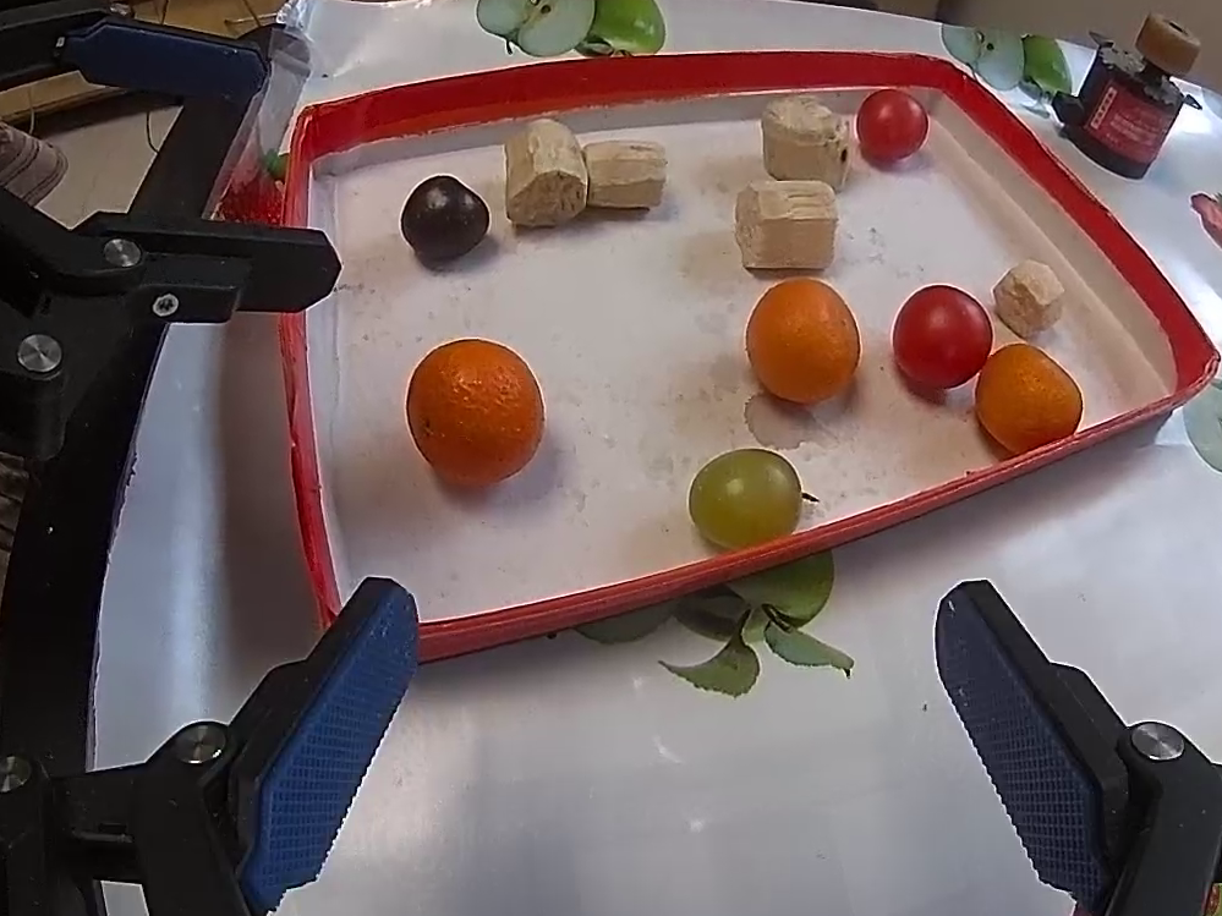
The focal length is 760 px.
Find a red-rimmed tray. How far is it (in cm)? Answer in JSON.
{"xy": [629, 311], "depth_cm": 23.8}
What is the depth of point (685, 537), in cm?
19.3
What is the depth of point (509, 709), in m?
0.161
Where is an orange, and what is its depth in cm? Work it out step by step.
Position in the image: (472, 394)
Edge pixels: (442, 345), (508, 477)
Span in the image = √((508 - 442)² + (477 - 345)²) = 148 px
True span ≈ 3.6 cm
Distance from the camera = focal length × true span / span in the image = 760 × 3.6 / 148 = 18.5 cm
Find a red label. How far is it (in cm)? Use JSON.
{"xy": [1125, 124], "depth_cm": 33.8}
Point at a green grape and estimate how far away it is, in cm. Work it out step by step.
Position in the image: (745, 499)
Edge pixels: (690, 511), (799, 484)
Span in the image = √((799 - 690)² + (511 - 484)²) = 112 px
True span ≈ 2.7 cm
Distance from the camera = focal length × true span / span in the image = 760 × 2.7 / 112 = 18.3 cm
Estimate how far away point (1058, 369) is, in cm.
21.0
